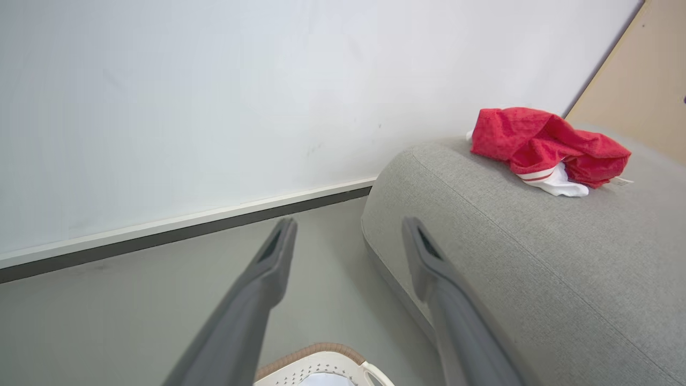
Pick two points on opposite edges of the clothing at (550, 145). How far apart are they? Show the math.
Physical size: about 8.2 cm
Edges: (546, 169), (556, 115)
Apparent size = sqrt((556 - 546)^2 + (169 - 115)^2) = 55 px
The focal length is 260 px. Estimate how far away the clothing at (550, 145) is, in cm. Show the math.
Distance from the camera = focal length * physical size / apparent size = 260 * 8.2 / 55 = 38.8 cm
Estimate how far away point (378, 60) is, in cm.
58.7
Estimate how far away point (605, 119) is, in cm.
101.1
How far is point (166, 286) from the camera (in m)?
0.529
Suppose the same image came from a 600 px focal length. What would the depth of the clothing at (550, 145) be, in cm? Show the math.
Distance from the camera = focal length * physical size / apparent size = 600 * 8.2 / 55 = 89.5 cm
